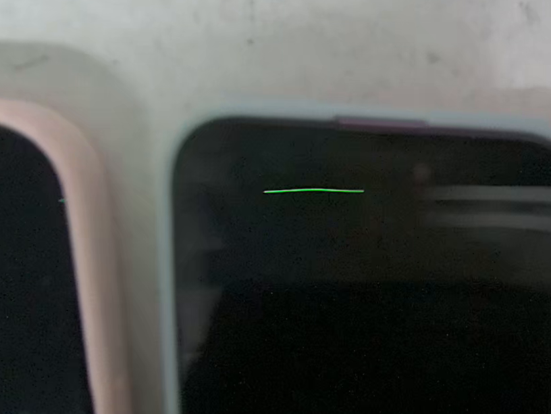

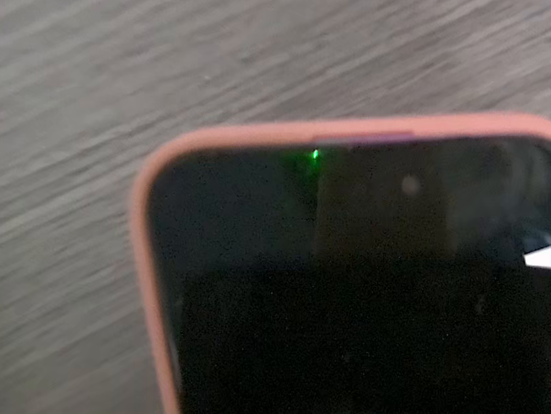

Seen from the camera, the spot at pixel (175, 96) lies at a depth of 12.4 cm.
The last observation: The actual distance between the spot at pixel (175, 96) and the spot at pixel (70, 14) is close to 3.2 cm.
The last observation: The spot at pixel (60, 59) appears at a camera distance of 13.2 cm.
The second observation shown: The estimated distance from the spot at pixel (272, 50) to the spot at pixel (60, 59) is 5.3 cm.
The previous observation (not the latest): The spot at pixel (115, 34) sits 9.0 cm from the camera.
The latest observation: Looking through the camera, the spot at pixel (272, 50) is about 11.8 cm away.
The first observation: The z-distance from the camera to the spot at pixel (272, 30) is 8.8 cm.
